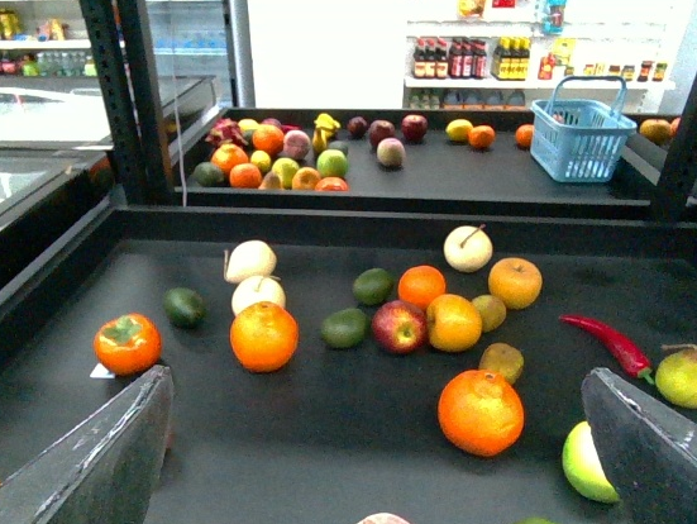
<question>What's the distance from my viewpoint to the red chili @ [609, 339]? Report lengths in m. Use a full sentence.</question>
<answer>Seen from the camera, the red chili @ [609, 339] lies at a depth of 0.784 m.</answer>
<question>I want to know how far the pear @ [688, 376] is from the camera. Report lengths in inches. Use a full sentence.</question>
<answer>The camera sees the pear @ [688, 376] at a depth of 26.4 in.</answer>
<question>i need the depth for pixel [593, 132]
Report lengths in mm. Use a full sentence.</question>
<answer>From where the picture was taken, pixel [593, 132] is about 1385 mm away.</answer>
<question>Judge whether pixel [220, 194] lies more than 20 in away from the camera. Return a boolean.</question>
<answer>true</answer>
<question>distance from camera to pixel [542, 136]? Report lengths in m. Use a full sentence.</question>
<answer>Pixel [542, 136] has a depth from the camera of 1.564 m.</answer>
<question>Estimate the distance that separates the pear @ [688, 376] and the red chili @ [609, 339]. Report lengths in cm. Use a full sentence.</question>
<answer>In the real scene, the pear @ [688, 376] and the red chili @ [609, 339] are separated by 12.7 cm, point to point.</answer>
